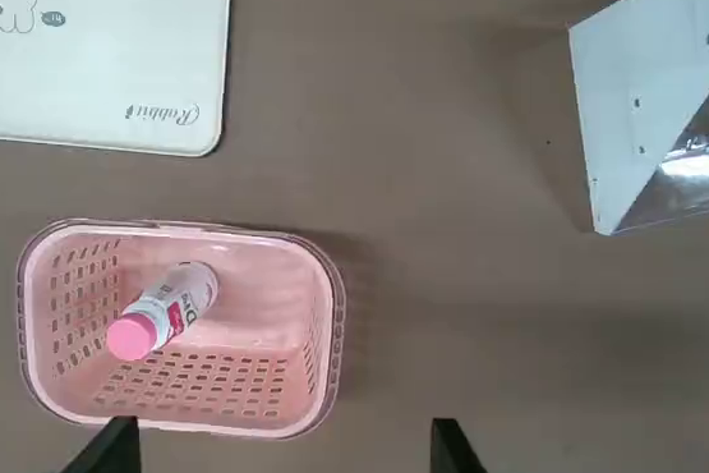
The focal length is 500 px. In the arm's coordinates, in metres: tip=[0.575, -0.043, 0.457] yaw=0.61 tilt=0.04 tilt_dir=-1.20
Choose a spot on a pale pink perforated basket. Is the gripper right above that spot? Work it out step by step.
Pale pink perforated basket: pixel (252, 371)
Where the gripper would land: (314, 267)
Offset right in the image ≈ -0.078 m
Offset up in the image ≈ -0.146 m
Image right, in the arm's axes = (cos(yaw), sin(yaw)) = (cos(0.61), sin(0.61)) = (0.820, 0.573)
Image up, in the arm's axes = (-sin(yaw), cos(yaw)) = (-0.573, 0.820)
Move = offset right · image right + offset up · image up = -0.078 · (0.820, 0.573) + (-0.146) · (-0.573, 0.820) = (0.020, -0.164) m
New position = tip + move = (0.575, -0.043) + (0.020, -0.164) = (0.595, -0.207) m
Length of the move = √(0.020² + (-0.164)²) = 0.165 m
Lined up (within 0.02 m)? 0.165 ≥ 0.02, so no
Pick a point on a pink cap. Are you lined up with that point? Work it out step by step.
Pink cap: pixel (132, 334)
Where the gripper would land: (314, 267)
Offset right in the image ≈ -0.153 m
Offset up in the image ≈ -0.052 m
Image right, in the arm's axes = (cos(yaw), sin(yaw)) = (cos(0.61), sin(0.61)) = (0.820, 0.573)
Image up, in the arm's axes = (-sin(yaw), cos(yaw)) = (-0.573, 0.820)
Move = offset right · image right + offset up · image up = -0.153 · (0.820, 0.573) + (-0.052) · (-0.573, 0.820) = (-0.096, -0.130) m
New position = tip + move = (0.575, -0.043) + (-0.096, -0.130) = (0.479, -0.173) m
Length of the move = √((-0.096)² + (-0.130)²) = 0.162 m
Lined up (within 0.02 m)? 0.162 ≥ 0.02, so no
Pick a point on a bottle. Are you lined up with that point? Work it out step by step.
Bottle: pixel (166, 308)
Where the gripper would land: (314, 267)
Offset right in the image ≈ -0.137 m
Offset up in the image ≈ -0.041 m
Image right, in the arm's axes = (cos(yaw), sin(yaw)) = (cos(0.61), sin(0.61)) = (0.820, 0.573)
Image up, in the arm's axes = (-sin(yaw), cos(yaw)) = (-0.573, 0.820)
Move = offset right · image right + offset up · image up = -0.137 · (0.820, 0.573) + (-0.041) · (-0.573, 0.820) = (-0.089, -0.112) m
New position = tip + move = (0.575, -0.043) + (-0.089, -0.112) = (0.486, -0.155) m
Length of the move = √((-0.089)² + (-0.112)²) = 0.143 m
Lined up (within 0.02 m)? 0.143 ≥ 0.02, so no
